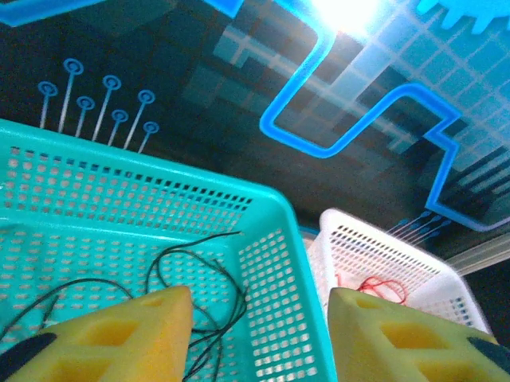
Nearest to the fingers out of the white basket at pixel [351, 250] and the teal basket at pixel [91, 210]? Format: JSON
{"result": "teal basket"}

